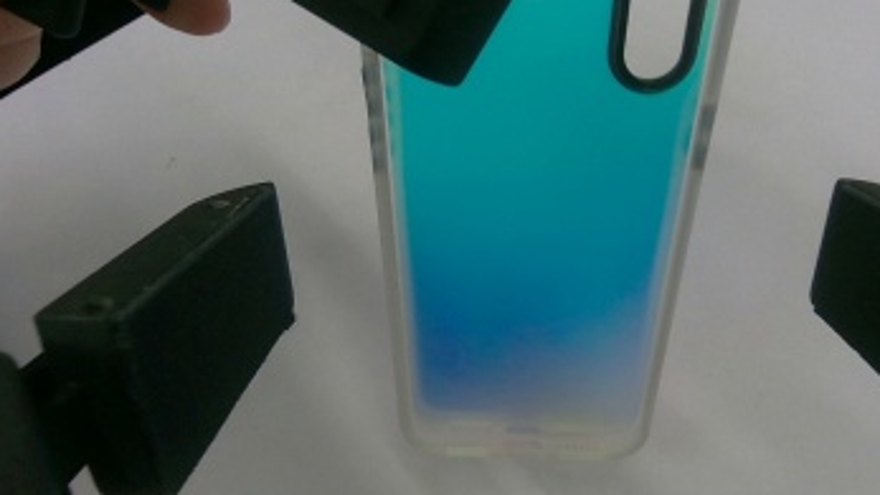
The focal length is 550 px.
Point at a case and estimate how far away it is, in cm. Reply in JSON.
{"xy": [546, 201], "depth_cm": 13.3}
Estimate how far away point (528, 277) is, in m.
0.141
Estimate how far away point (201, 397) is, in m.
0.067
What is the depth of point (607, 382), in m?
0.157
